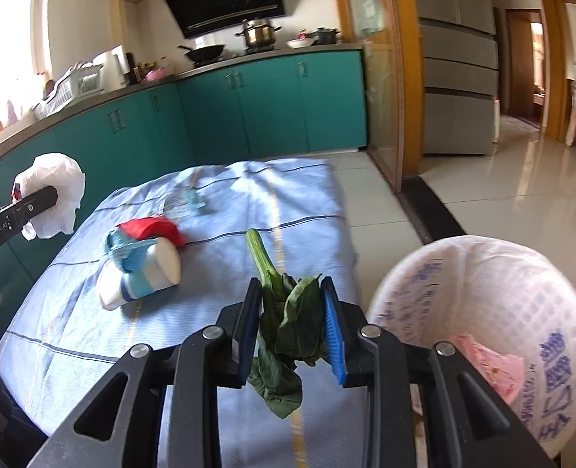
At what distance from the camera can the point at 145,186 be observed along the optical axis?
0.472 m

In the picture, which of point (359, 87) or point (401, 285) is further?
point (359, 87)

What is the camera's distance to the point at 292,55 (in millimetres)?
1327

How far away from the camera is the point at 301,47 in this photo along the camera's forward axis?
1.292m

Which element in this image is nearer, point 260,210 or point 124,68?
point 260,210

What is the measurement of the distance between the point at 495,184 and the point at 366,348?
1766 mm

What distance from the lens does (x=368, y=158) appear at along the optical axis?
1.635 m

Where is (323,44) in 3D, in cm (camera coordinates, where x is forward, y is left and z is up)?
(136.6, -24.1, 131.6)

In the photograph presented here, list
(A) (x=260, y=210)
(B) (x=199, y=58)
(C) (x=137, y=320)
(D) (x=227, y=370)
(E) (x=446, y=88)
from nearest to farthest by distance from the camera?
(D) (x=227, y=370)
(C) (x=137, y=320)
(A) (x=260, y=210)
(E) (x=446, y=88)
(B) (x=199, y=58)

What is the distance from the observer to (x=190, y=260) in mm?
283

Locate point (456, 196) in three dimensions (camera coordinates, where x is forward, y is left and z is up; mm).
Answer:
(1151, -937, 198)

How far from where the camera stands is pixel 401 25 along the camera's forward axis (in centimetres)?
78.5

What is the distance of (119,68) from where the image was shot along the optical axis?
87.9 centimetres

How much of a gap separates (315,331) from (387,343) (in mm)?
43

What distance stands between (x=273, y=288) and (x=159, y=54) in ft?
8.303

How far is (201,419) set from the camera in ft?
0.141

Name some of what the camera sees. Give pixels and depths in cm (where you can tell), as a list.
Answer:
- glossy tiled floor (520, 194)
- white-lined trash bin (487, 323): 26.9 cm
- blue label (146, 273): 21.4 cm
- wilted green leafy vegetable (288, 323): 10.0 cm
- small blue scrap (194, 201): 37.7 cm
- red scrap (153, 230): 26.0 cm

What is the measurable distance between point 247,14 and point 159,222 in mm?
2110
